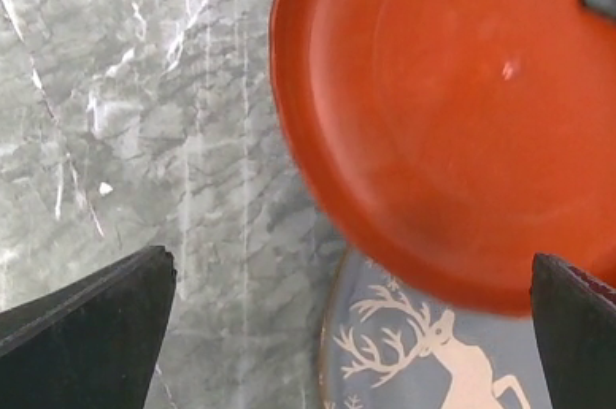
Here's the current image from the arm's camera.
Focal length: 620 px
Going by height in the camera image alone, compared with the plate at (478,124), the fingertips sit lower.
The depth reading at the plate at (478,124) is 21.8 cm.
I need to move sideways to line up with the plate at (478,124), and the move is 4.1 cm right.
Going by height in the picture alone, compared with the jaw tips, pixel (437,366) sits lower.
